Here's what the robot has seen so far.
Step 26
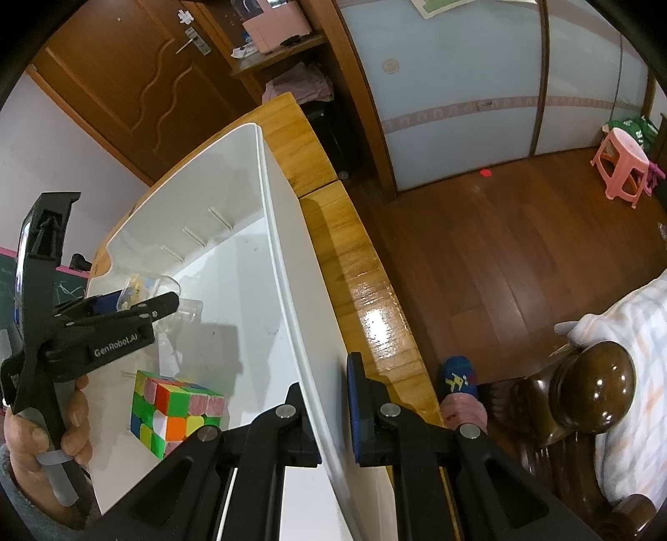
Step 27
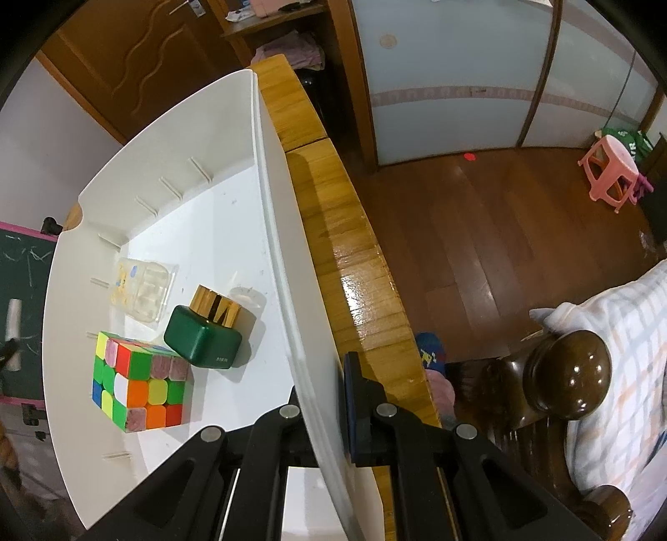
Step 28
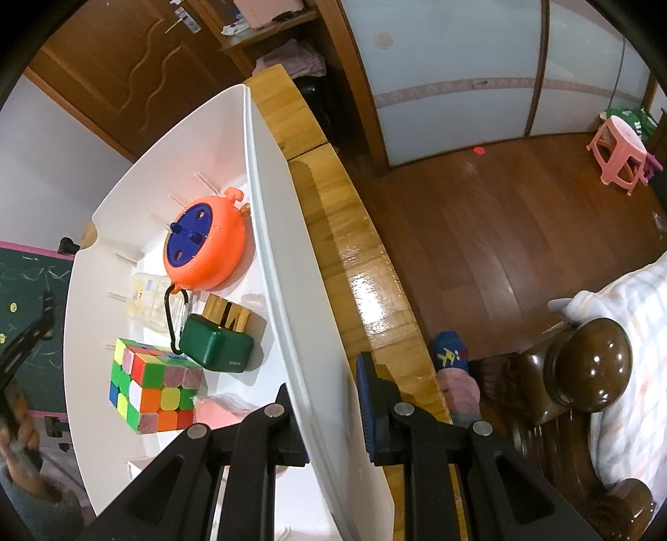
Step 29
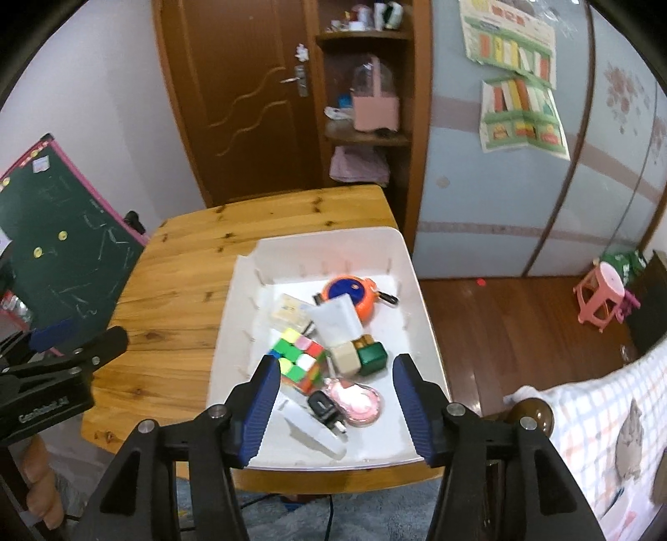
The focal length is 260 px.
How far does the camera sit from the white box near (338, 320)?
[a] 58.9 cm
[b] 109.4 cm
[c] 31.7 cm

c

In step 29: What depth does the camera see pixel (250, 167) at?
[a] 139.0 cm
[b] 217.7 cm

a

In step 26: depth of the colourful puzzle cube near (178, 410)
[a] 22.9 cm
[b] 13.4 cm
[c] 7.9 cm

b

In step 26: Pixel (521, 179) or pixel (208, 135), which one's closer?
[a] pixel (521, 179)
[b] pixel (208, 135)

a

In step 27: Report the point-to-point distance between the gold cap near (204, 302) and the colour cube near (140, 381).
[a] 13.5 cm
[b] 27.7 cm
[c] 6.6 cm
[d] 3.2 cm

c

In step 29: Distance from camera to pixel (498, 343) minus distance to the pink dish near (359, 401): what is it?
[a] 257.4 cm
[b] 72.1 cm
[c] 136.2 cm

b

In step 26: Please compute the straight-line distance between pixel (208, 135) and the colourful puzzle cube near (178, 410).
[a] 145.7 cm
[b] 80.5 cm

a

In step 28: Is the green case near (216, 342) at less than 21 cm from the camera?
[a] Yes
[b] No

a

